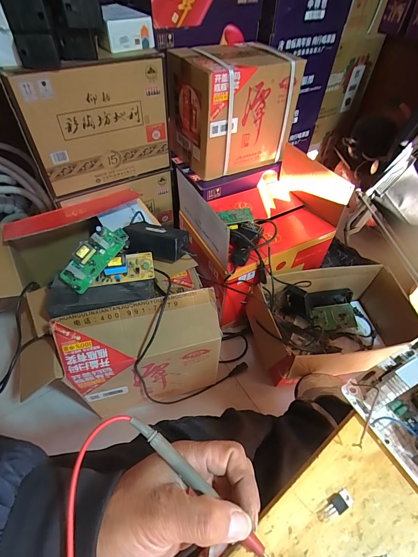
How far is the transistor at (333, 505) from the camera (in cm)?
22.6
